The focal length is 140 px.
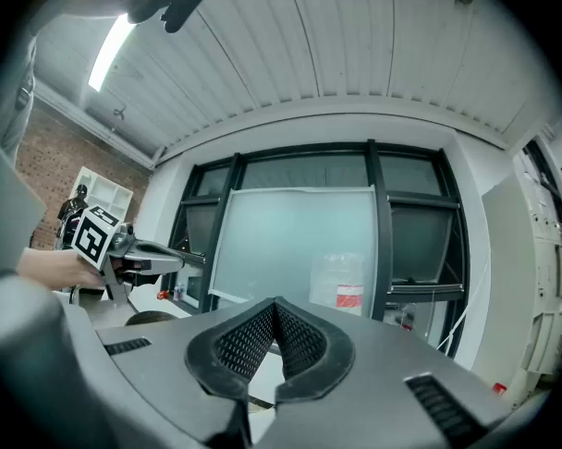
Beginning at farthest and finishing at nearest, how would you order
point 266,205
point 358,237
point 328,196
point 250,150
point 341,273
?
point 250,150, point 266,205, point 328,196, point 358,237, point 341,273

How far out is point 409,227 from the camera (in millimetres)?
1045

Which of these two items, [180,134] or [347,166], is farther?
[180,134]

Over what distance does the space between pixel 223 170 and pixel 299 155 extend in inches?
46.90

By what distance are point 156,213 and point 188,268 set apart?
94.0 centimetres

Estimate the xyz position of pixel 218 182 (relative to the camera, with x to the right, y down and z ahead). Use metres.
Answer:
(-0.945, -0.642, 1.975)

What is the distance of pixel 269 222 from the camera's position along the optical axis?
142.2 centimetres

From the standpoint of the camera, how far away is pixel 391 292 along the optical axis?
0.856 m

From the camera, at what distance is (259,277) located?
1.304 m

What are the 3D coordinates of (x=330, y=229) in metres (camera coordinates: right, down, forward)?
(0.448, 0.046, 1.227)

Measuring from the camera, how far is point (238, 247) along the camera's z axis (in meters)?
1.458

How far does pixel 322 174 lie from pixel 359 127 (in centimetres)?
63.5

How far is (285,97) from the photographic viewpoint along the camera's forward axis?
121.8cm

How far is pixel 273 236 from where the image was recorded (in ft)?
4.488

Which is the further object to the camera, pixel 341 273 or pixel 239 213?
pixel 239 213

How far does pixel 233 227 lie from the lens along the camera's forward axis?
1540 mm

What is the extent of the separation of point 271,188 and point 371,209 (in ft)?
3.431

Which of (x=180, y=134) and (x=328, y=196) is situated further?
(x=180, y=134)

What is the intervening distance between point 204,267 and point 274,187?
1233 millimetres

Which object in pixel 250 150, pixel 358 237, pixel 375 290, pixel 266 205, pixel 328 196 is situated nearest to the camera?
pixel 375 290

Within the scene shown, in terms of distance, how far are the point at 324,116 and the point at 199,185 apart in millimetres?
2078

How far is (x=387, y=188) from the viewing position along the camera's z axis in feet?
3.993

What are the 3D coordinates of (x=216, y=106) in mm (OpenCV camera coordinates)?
(-789, -1463, 1342)
